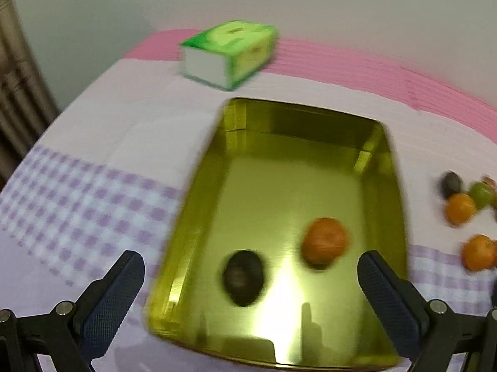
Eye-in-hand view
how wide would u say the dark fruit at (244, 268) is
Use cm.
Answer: Somewhere near 3.1 centimeters.
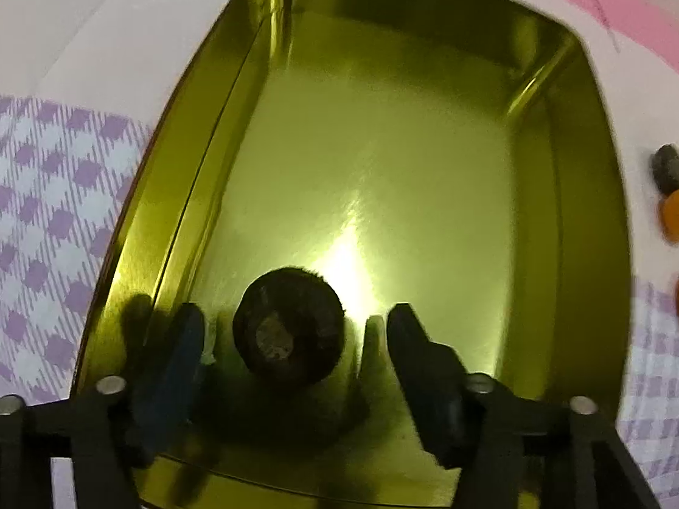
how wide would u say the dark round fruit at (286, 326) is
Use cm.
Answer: Somewhere near 3.6 centimeters.
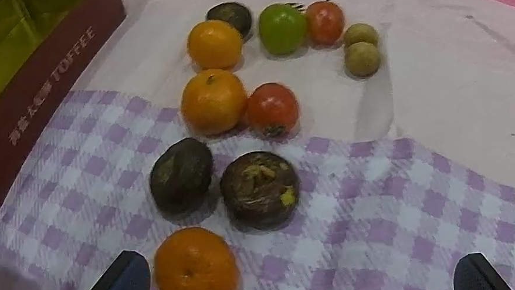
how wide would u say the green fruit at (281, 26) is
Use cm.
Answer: Somewhere near 3.4 centimeters.
